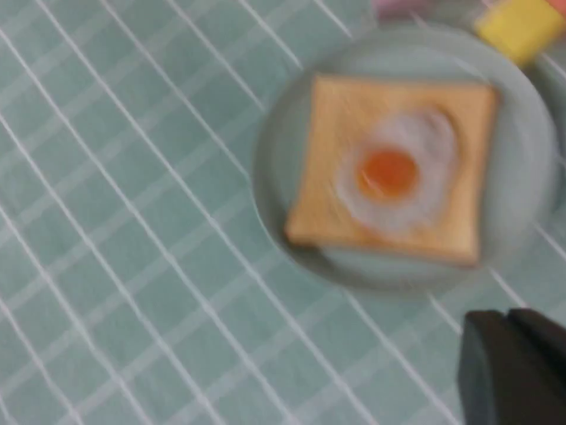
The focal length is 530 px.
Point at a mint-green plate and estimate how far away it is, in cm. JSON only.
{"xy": [405, 52], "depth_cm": 36.5}
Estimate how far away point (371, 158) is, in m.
0.339
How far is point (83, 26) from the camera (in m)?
0.428
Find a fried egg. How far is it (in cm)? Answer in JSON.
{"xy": [397, 167], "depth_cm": 33.0}
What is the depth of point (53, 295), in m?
0.396
